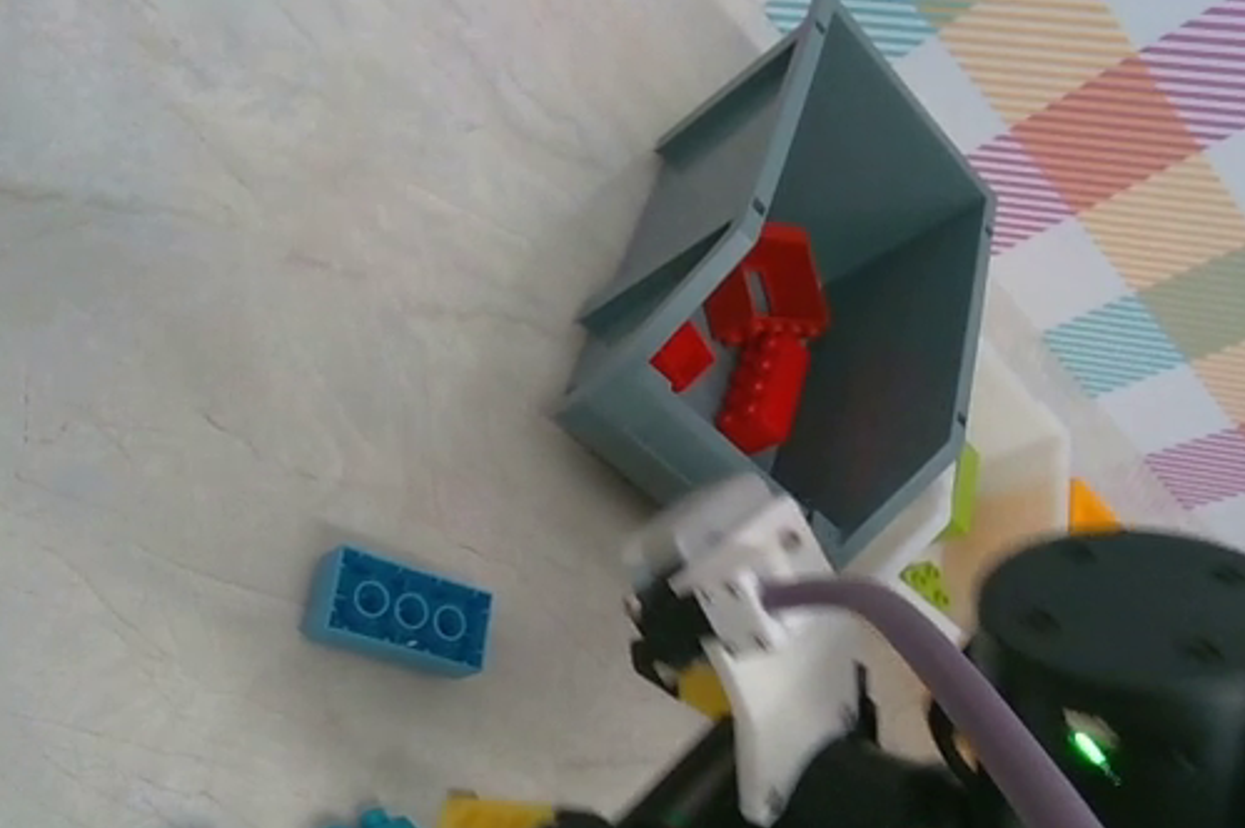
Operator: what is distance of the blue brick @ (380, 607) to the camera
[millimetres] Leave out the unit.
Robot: 346
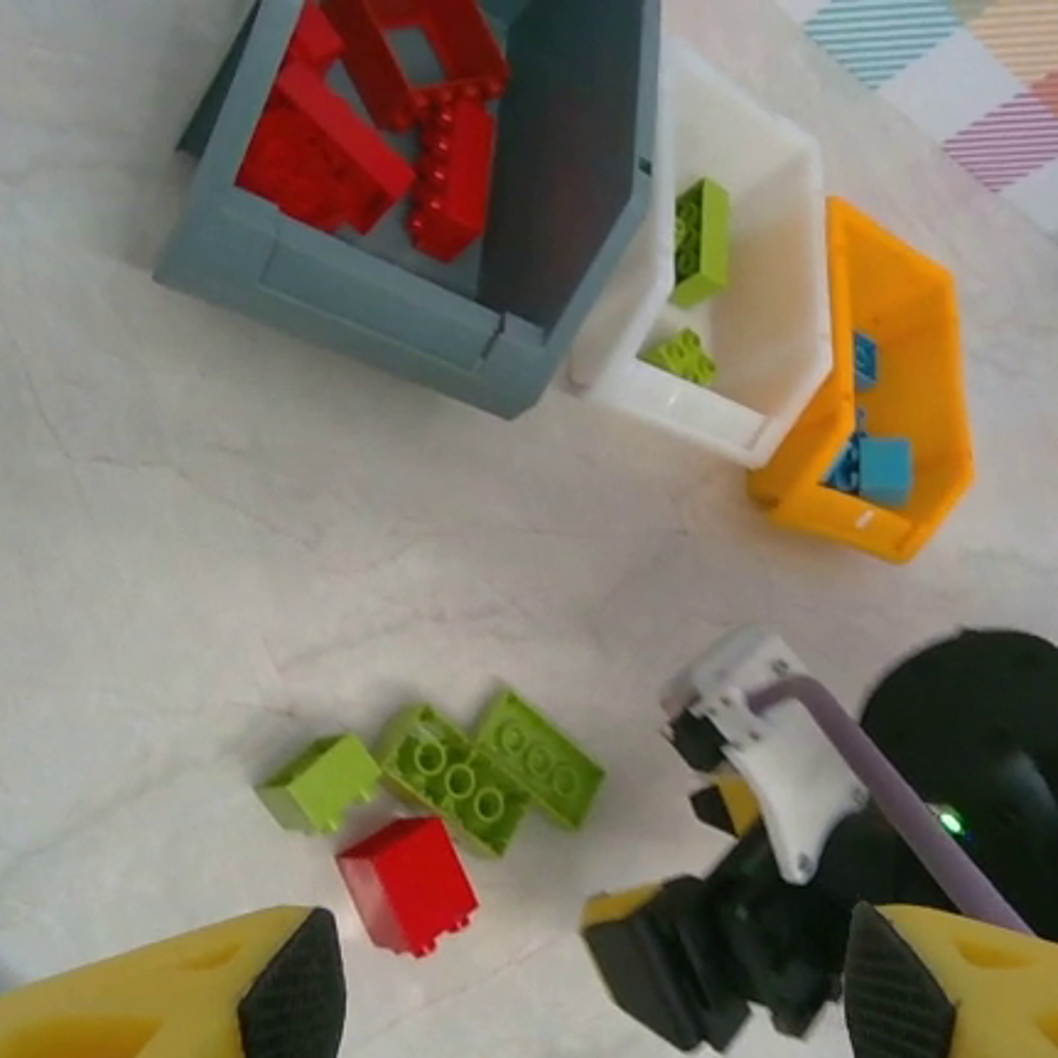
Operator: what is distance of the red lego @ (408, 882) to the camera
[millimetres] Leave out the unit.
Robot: 346
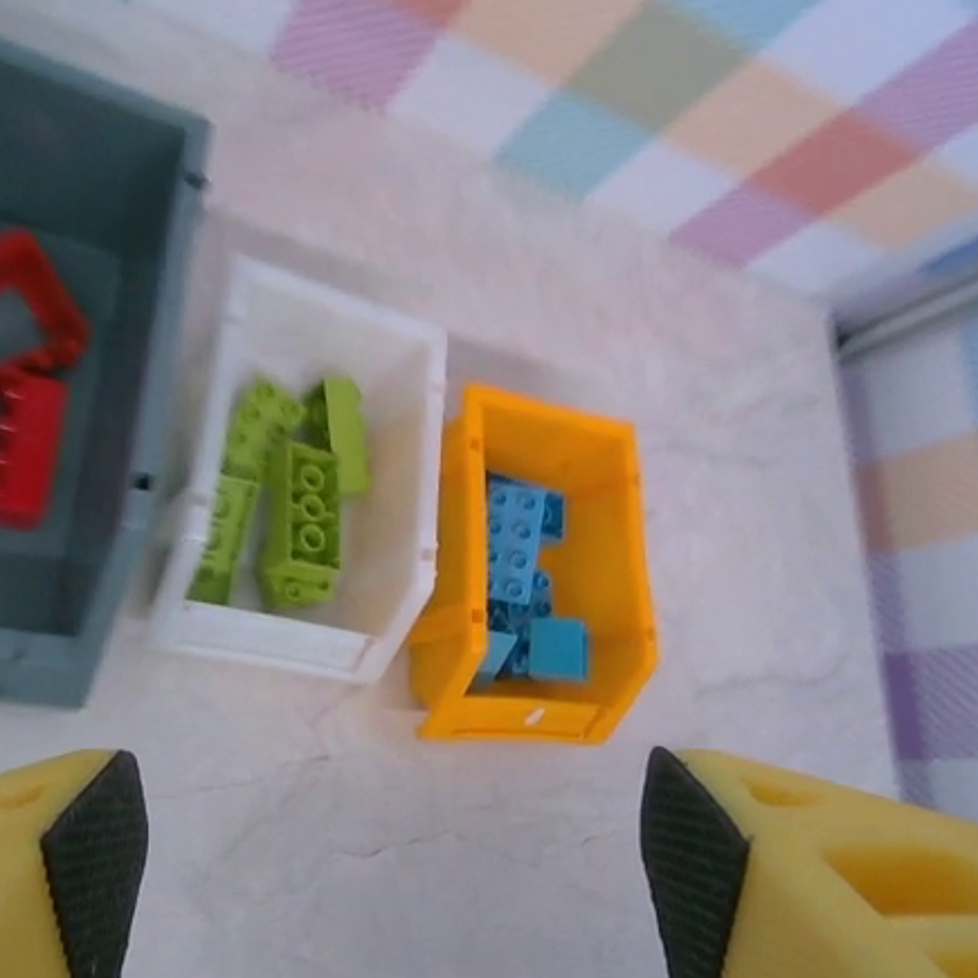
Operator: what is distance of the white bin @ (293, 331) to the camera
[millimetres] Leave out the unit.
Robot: 455
